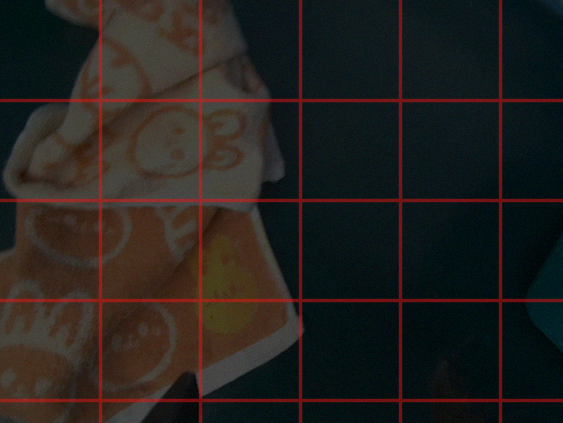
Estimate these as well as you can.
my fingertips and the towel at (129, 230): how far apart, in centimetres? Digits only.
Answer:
14.3
